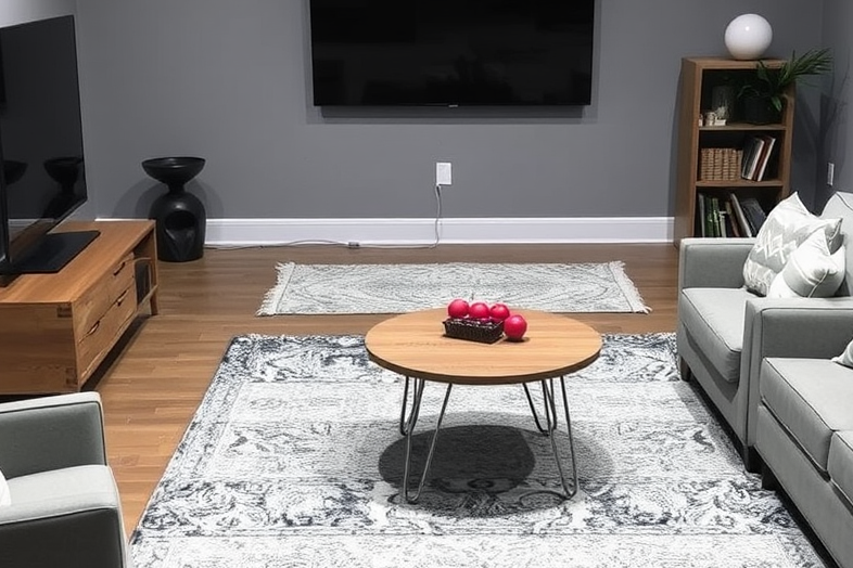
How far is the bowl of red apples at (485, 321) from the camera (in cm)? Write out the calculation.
Endpoints: (444, 320), (527, 329)
Physical size ≈ 26.6 cm
Apparent size = √((527 − 444)² + (329 − 320)²) = 83 px
Focal length ≈ 1300 px
Distance = focal length × physical size ÷ apparent size = 1300 × 26.6 ÷ 83 = 416.6 cm
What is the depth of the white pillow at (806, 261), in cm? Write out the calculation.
Endpoints: (833, 224), (781, 300)
Physical size ≈ 30.3 cm
Apparent size = √((833 − 781)² + (300 − 224)²) = 92 px
Distance = focal length × physical size ÷ apparent size = 1300 × 30.3 ÷ 92 = 428.2 cm
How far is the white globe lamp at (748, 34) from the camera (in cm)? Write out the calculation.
Endpoints: (723, 37), (773, 37)
Physical size ≈ 26.4 cm
Apparent size = 773 − 723 = 50 px
Distance = focal length × physical size ÷ apparent size = 1300 × 26.4 ÷ 50 = 686.4 cm
